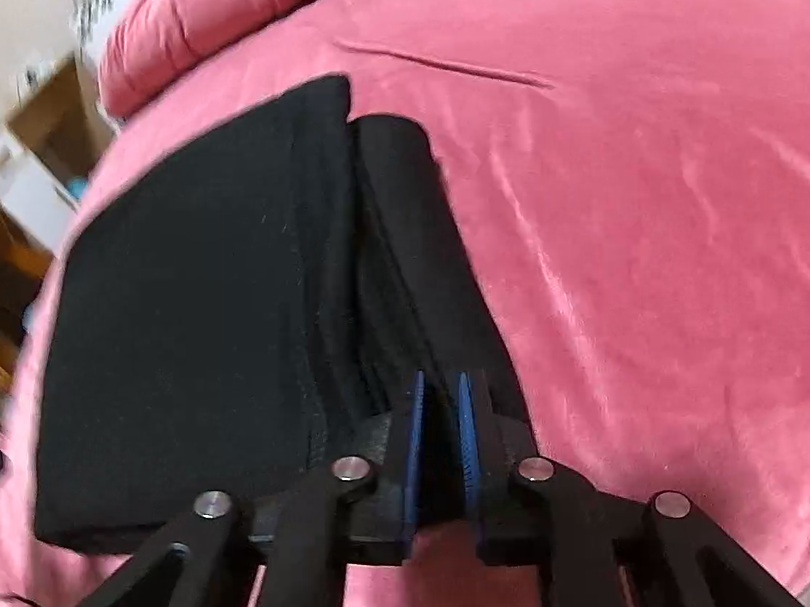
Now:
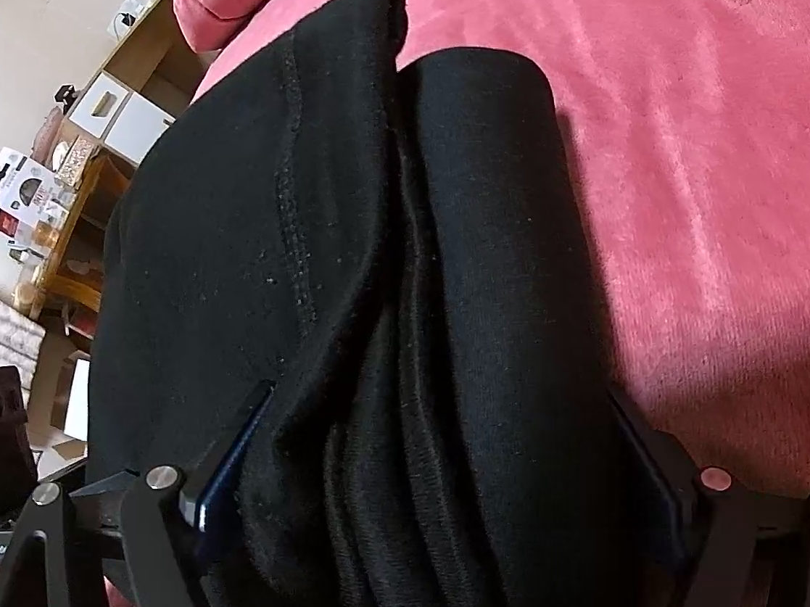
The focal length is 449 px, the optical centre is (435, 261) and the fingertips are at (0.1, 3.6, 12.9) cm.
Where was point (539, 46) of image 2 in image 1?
[423, 121]
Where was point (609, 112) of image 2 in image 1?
[465, 159]
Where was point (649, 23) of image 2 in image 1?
[492, 105]
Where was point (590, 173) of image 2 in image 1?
[454, 190]
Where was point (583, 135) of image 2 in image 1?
[449, 171]
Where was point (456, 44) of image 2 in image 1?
[376, 112]
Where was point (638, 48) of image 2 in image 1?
[484, 120]
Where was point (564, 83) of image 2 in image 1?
[438, 142]
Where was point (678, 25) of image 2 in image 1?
[510, 105]
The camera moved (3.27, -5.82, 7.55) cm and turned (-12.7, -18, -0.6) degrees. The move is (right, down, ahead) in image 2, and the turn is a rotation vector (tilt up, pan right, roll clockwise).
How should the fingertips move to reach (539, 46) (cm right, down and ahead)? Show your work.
Match in image 1: (423, 121)
Lens distortion: too large to triangulate
Depth by eye ≈ 14.6 cm
Right of the camera ≈ 3.7 cm
Down from the camera ≈ -7.8 cm
From the fingertips = (right, down, depth) - fingertips = (3.7, -7.8, 14.6) - (0.1, 3.6, 12.9) = (3.6, -11.4, 1.7) cm
Would closing now pinch that exact spot? no
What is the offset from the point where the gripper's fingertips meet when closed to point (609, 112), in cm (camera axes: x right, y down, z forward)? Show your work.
Match in image 1: (465, 159)
Lens distortion: too large to triangulate
Depth by eye ≈ 12.1 cm
Right of the camera ≈ 5.2 cm
Down from the camera ≈ -4.4 cm
From the fingertips = (right, down, depth) - fingertips = (5.2, -4.4, 12.1) - (0.1, 3.6, 12.9) = (5.1, -8.0, -0.8) cm
Would closing now pinch that exact spot? no
